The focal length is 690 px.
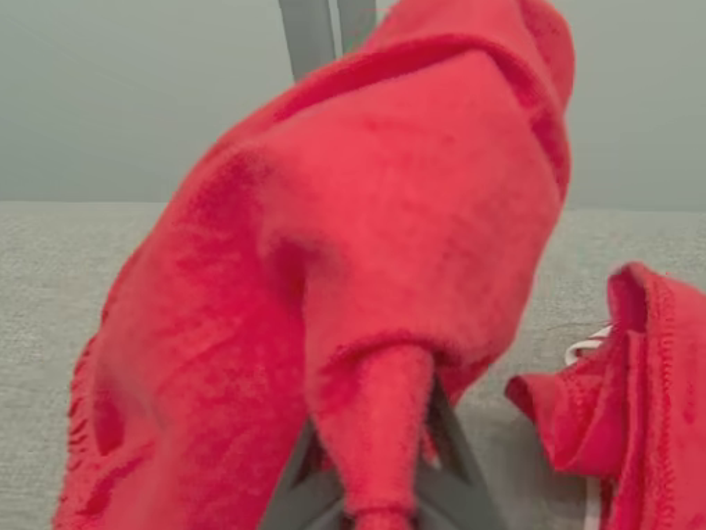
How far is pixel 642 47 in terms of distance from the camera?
534mm

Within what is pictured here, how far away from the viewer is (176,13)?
562 mm

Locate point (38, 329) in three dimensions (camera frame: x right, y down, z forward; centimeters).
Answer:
(-13.8, 2.9, 30.1)

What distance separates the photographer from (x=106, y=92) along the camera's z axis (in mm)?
619

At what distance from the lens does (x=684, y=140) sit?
58.2 cm

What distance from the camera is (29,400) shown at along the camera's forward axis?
0.881ft

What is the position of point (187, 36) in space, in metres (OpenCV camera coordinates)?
(-0.133, -0.183, 0.574)

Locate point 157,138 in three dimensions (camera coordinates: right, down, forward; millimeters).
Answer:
(-179, -115, 647)

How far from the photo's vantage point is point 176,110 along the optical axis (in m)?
0.623

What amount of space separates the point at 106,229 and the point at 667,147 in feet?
1.512

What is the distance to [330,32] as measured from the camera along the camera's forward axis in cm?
55.9

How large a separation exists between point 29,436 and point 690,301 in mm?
240

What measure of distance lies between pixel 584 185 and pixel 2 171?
56.3 cm

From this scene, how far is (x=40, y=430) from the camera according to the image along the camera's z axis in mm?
257

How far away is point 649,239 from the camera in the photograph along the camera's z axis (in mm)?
330
